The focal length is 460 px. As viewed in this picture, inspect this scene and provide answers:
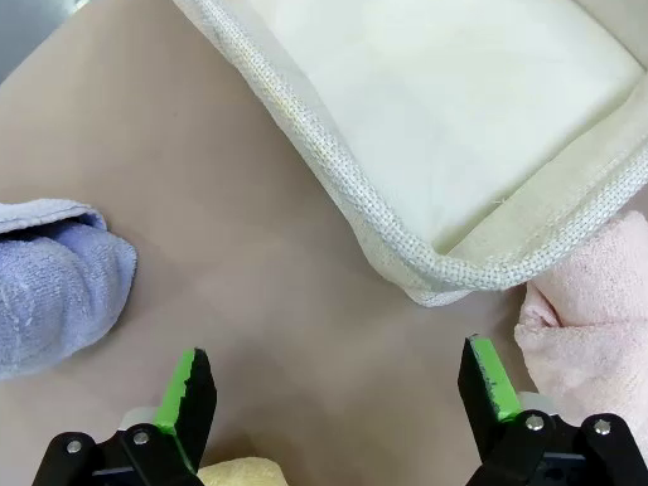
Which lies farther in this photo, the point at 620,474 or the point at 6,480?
the point at 6,480

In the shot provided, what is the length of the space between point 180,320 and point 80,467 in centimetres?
18.0

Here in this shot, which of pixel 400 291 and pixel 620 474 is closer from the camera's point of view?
pixel 620 474

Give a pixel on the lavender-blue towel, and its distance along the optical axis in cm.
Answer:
[14, 288], 16.4 cm

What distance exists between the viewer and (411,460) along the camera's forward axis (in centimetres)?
23.3

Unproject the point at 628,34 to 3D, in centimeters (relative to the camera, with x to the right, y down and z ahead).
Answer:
(18.8, -12.7, 21.6)

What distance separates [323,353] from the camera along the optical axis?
0.244 m

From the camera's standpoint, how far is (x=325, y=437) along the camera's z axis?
24.0 centimetres

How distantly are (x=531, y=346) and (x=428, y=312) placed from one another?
0.064m

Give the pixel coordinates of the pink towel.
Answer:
(628,340)

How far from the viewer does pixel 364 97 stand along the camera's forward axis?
24.6cm

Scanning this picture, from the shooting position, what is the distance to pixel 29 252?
0.591 feet

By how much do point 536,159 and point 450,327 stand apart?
10.4 cm

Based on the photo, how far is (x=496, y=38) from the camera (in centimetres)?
23.9

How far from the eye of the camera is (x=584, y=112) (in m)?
0.228

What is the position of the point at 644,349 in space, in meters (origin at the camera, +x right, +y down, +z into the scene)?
(0.123, 0.042, 0.142)

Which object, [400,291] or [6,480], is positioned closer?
[400,291]

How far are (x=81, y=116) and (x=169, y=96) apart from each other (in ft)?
0.236

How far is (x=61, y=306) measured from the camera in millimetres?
192
